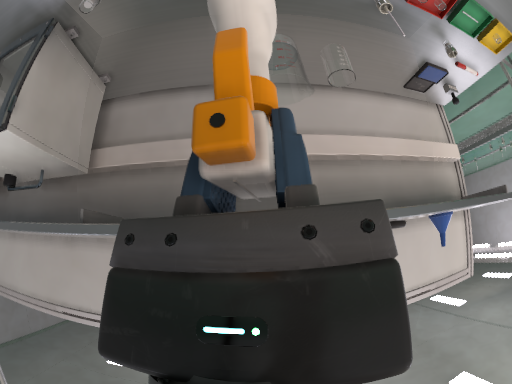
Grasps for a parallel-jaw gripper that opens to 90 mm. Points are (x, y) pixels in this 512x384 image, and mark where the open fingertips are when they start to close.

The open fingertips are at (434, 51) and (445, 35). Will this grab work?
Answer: No

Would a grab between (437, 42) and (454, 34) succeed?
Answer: No

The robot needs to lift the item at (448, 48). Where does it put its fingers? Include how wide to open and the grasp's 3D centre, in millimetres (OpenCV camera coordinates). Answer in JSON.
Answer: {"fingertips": [[441, 50], [455, 42]], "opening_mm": 51, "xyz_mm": [520, -394, 366]}

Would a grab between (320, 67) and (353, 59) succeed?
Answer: Yes

